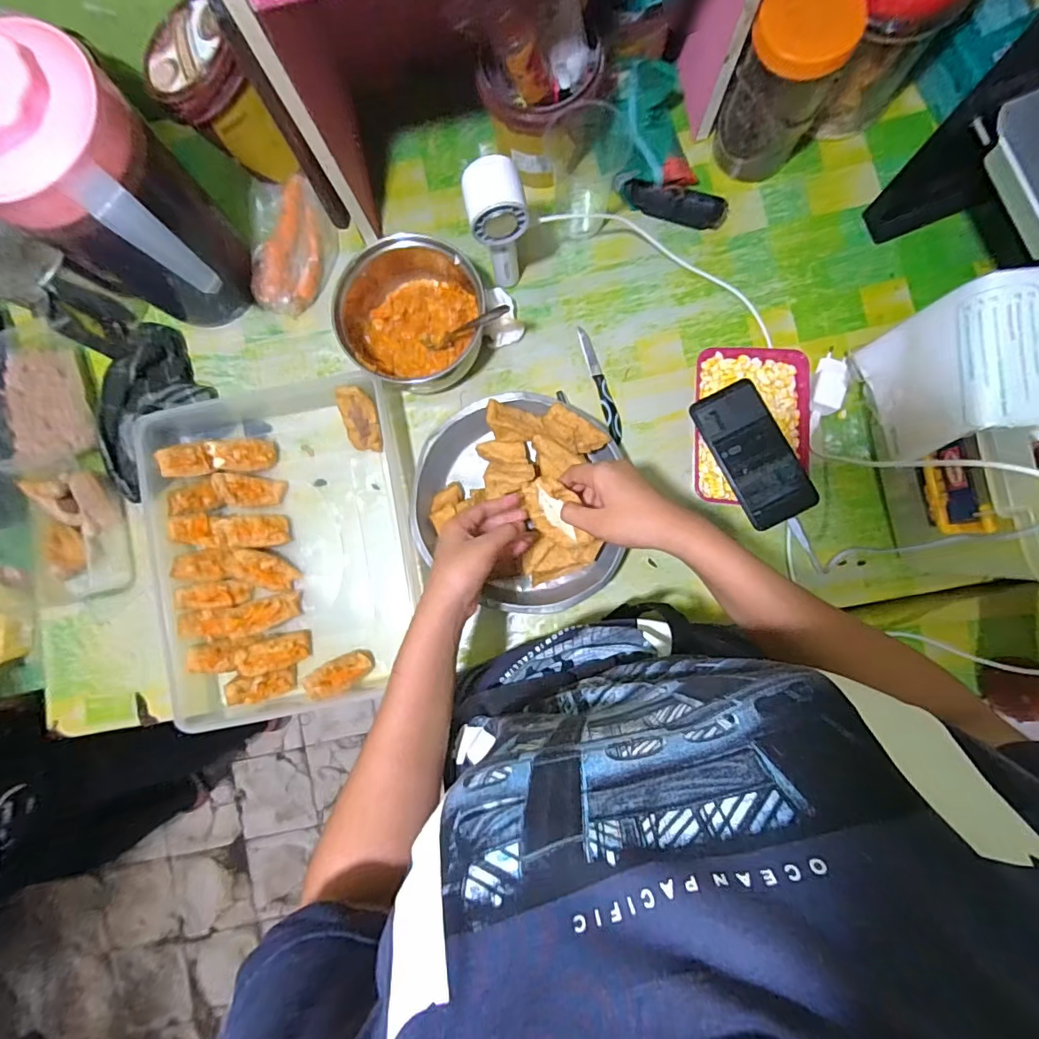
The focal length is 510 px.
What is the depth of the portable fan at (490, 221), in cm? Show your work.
Opposite edges: (484, 154), (514, 287)
True size across the view ≈ 14.7 cm
Size in pixels = √((514 - 484)² + (287 - 154)²) = 136 px
Depth = focal length · true size / size in pixels = 510 · 14.7 / 136 = 55.1 cm
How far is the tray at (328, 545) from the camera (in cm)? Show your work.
Opposite edges: (262, 391), (310, 709)
True size across the view ≈ 37.3 cm
Size in pixels = √((310 - 262)² + (709 - 391)²) = 322 px
Depth = focal length · true size / size in pixels = 510 · 37.3 / 322 = 59.1 cm
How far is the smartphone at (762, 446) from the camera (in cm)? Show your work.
Opposite edges: (717, 391), (791, 519)
True size across the view ≈ 15.7 cm
Size in pixels = √((791 - 717)² + (519 - 391)²) = 148 px
Depth = focal length · true size / size in pixels = 510 · 15.7 / 148 = 54.1 cm
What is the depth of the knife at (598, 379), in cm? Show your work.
Opposite edges: (581, 327), (621, 444)
True size across the view ≈ 14.9 cm
Size in pixels = √((621 - 581)² + (444 - 327)²) = 124 px
Depth = focal length · true size / size in pixels = 510 · 14.9 / 124 = 61.3 cm
